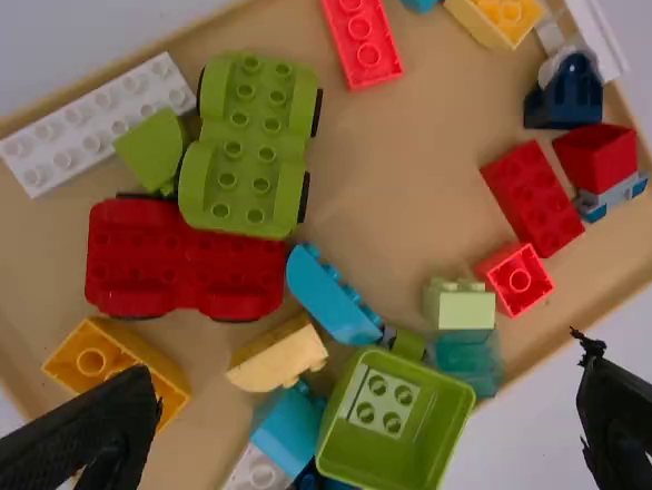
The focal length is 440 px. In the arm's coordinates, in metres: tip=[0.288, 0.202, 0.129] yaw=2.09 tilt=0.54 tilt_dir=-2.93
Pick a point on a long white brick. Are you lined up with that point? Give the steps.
Long white brick: pixel (98, 123)
Spot straight below the gripper: (323, 309)
Gap right in the image ≈ -0.114 m
Gap up in the image ≈ 0.095 m
Image right, in the arm's axes = (cos(yaw), sin(yaw)) = (cos(2.09), sin(2.09)) = (-0.496, 0.868)
Image up, in the arm's axes = (-sin(yaw), cos(yaw)) = (-0.868, -0.496)
Move = gap right · image right + gap up · image up = -0.114 · (-0.496, 0.868) + 0.095 · (-0.868, -0.496) = (-0.026, -0.146) m
New position = tip + move = (0.288, 0.202) + (-0.026, -0.146) = (0.262, 0.056) m
Length of the move = √((-0.026)² + (-0.146)²) = 0.148 m
Lined up (within 0.02 m)? 0.148 ≥ 0.02, so no
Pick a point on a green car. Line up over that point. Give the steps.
Green car: pixel (246, 146)
Spot straight below the gripper: (323, 309)
Gap right in the image ≈ -0.038 m
Gap up in the image ≈ 0.081 m
Image right, in the arm's axes = (cos(yaw), sin(yaw)) = (cos(2.09), sin(2.09)) = (-0.496, 0.868)
Image up, in the arm's axes = (-sin(yaw), cos(yaw)) = (-0.868, -0.496)
Move = gap right · image right + gap up · image up = -0.038 · (-0.496, 0.868) + 0.081 · (-0.868, -0.496) = (-0.051, -0.073) m
New position = tip + move = (0.288, 0.202) + (-0.051, -0.073) = (0.237, 0.129) m
Length of the move = √((-0.051)² + (-0.073)²) = 0.089 m
Lined up already (within 0.02 m)? 0.089 ≥ 0.02, so no
